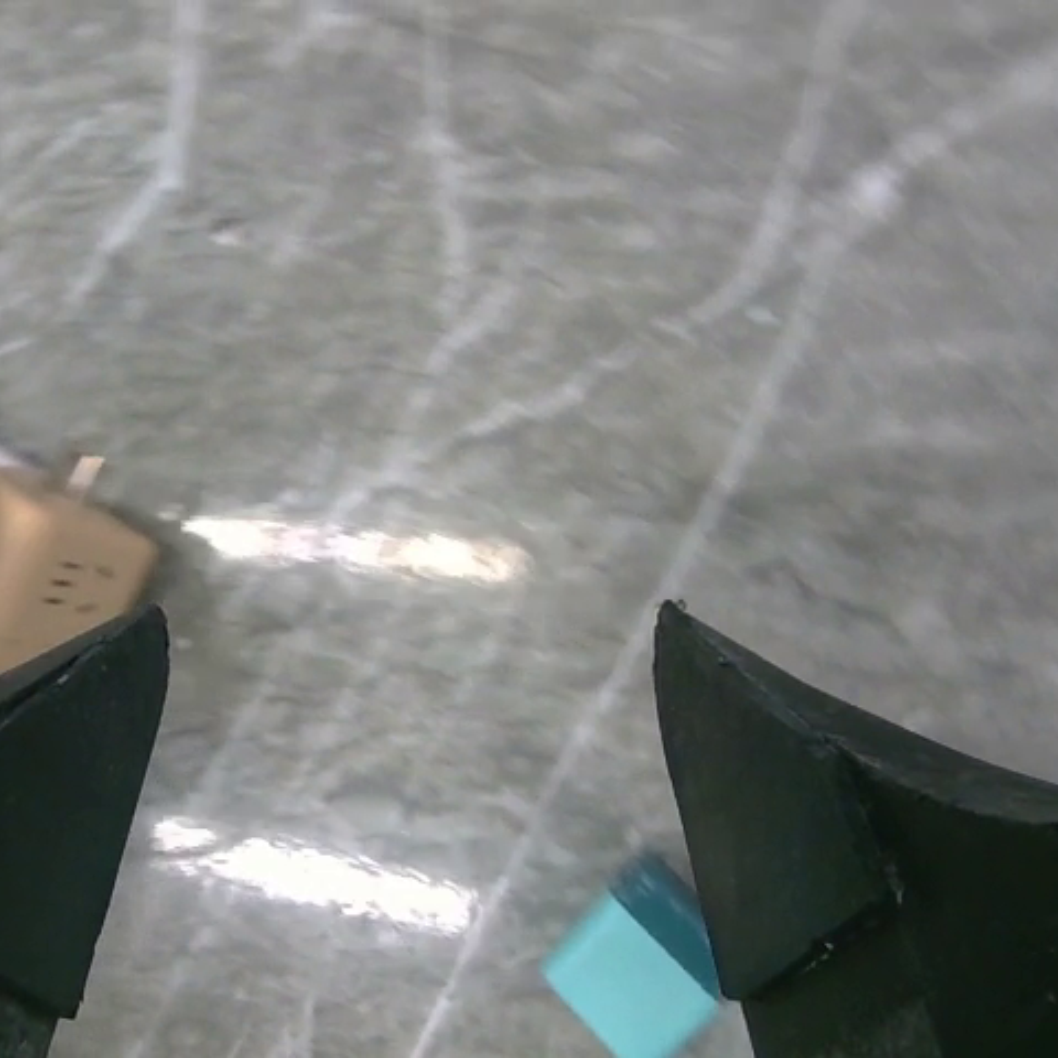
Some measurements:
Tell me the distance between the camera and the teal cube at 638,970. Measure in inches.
9.4 in.
